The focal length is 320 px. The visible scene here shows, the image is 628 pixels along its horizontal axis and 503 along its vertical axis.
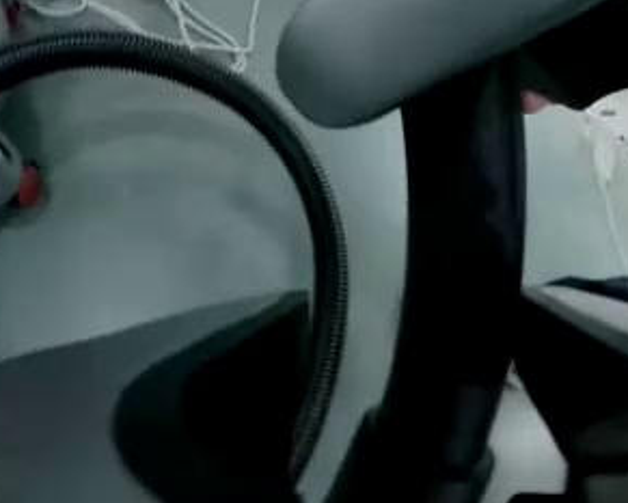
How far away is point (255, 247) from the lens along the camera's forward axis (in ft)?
1.277

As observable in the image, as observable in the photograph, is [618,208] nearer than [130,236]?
No

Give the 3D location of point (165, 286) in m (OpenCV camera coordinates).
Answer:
(-0.150, 0.040, 0.349)

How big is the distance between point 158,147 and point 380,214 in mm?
300

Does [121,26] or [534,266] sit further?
[534,266]

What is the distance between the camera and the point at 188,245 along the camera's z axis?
366 mm

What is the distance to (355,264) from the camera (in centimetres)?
42.2

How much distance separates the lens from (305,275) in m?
0.400

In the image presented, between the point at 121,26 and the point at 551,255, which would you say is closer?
the point at 121,26

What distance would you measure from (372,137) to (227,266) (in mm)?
293

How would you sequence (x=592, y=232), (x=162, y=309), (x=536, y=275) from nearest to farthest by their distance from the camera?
(x=162, y=309) < (x=536, y=275) < (x=592, y=232)

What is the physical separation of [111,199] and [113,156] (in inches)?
2.06

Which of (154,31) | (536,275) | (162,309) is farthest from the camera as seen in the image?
(536,275)

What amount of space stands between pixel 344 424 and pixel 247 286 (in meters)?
0.178

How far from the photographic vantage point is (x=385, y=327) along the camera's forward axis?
0.404 metres

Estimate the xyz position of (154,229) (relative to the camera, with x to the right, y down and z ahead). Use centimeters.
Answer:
(-17.1, -1.6, 35.9)

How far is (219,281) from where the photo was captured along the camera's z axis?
1.205ft

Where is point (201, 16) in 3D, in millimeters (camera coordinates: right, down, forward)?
(-208, -359, 446)

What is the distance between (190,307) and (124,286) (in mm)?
69

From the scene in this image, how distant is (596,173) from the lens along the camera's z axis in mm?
773

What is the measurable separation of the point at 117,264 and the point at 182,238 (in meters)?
0.071

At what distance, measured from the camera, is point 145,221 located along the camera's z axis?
0.357 meters

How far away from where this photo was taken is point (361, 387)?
1.228 ft
